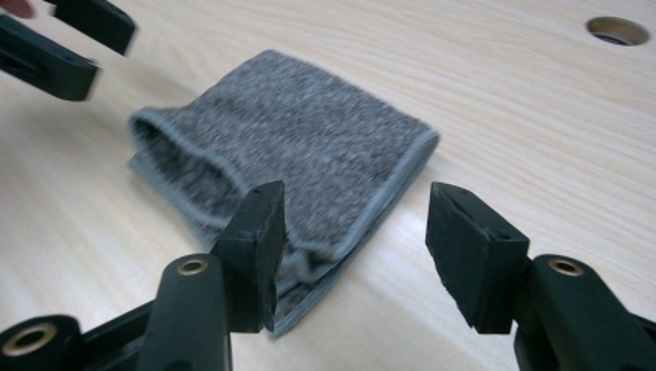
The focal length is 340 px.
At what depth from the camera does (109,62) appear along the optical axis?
302 millimetres

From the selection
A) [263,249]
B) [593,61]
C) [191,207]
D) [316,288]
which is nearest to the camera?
[263,249]

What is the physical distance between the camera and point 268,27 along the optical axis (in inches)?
12.86

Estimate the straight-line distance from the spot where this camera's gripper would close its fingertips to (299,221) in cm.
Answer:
6.5

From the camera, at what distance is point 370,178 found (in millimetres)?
184

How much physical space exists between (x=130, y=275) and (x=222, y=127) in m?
0.098

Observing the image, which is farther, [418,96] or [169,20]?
[169,20]

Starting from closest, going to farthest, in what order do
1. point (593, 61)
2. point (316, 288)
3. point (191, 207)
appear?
point (316, 288) < point (191, 207) < point (593, 61)

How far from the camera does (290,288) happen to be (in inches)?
6.57

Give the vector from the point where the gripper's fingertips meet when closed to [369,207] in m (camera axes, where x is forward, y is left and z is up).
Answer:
(0.063, -0.013, -0.005)

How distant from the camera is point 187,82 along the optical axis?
0.278 m

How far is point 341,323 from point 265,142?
0.361 ft

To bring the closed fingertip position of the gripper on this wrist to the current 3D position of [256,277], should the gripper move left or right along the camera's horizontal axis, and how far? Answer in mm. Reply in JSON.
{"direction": "left", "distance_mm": 24}

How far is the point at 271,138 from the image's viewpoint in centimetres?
20.4

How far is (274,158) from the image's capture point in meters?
0.196

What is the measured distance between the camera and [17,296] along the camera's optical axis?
0.175 m

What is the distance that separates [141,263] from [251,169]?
7.8 centimetres

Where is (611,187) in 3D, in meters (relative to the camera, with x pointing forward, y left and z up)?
(0.201, -0.172, -0.002)

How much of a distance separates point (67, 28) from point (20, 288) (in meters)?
0.292

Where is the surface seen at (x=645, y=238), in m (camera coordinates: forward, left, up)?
(0.181, -0.172, -0.029)

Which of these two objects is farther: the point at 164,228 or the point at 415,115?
the point at 415,115

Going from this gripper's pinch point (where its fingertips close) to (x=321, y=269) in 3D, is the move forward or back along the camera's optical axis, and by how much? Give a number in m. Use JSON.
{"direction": "forward", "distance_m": 0.054}

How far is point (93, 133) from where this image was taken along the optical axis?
246 millimetres

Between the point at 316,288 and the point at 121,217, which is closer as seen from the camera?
the point at 316,288

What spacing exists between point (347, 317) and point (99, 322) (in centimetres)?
12.2

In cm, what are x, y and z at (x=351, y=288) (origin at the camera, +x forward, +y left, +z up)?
(17.1, -1.2, -5.2)

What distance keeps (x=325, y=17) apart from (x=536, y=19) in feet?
0.664
